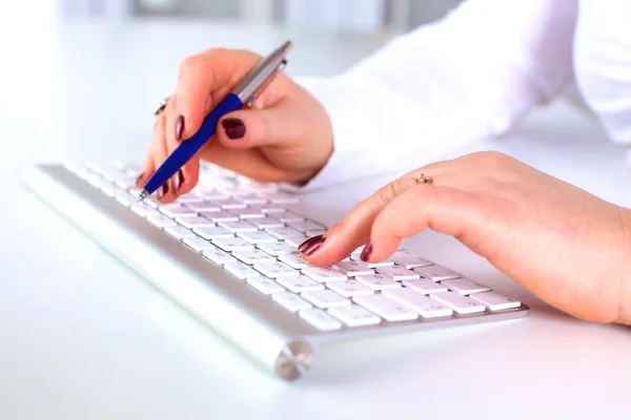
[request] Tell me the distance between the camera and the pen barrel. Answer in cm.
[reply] 69.9cm.
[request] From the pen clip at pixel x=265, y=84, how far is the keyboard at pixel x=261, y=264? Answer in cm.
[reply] 18.6cm.
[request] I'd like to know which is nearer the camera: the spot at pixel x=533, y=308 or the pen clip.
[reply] The spot at pixel x=533, y=308.
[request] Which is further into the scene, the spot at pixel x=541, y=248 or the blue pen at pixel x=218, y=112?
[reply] The blue pen at pixel x=218, y=112.
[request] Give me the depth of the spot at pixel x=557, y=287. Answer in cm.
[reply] 56.8cm.
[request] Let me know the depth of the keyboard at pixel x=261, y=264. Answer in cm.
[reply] 58.1cm.
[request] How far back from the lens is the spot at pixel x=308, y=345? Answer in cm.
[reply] 51.2cm.
